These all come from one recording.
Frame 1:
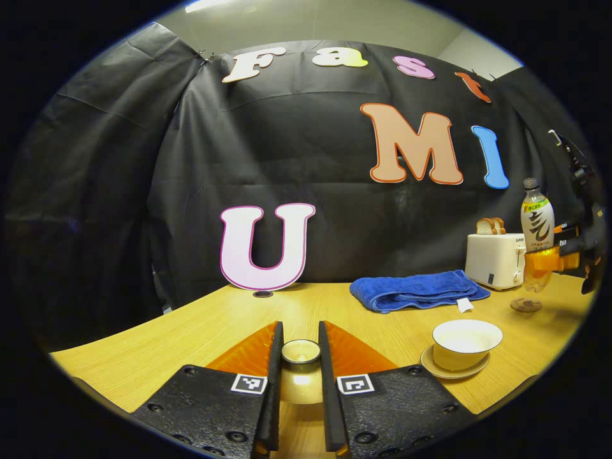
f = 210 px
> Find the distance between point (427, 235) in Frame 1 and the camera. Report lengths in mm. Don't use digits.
Five hundred seventy-one millimetres
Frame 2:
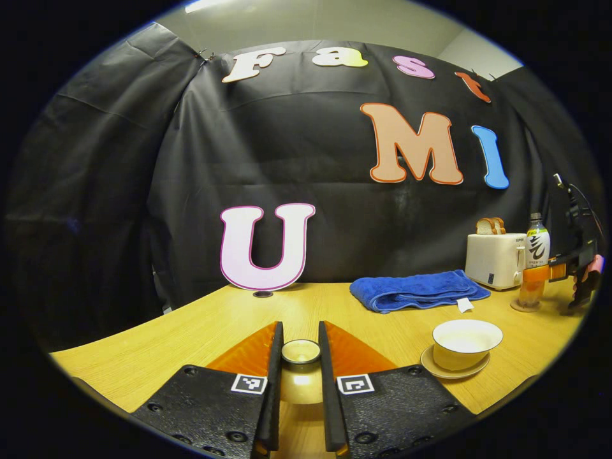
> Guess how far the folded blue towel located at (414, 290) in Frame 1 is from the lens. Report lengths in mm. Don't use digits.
Four hundred millimetres
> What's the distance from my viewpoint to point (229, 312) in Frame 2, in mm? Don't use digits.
Three hundred fifty-one millimetres
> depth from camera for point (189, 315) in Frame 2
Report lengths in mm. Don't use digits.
Three hundred seven millimetres
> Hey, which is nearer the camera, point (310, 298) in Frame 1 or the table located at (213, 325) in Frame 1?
The table located at (213, 325) in Frame 1
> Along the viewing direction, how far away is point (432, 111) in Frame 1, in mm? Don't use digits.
Five hundred ten millimetres
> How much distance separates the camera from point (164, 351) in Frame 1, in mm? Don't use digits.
One hundred sixty-nine millimetres
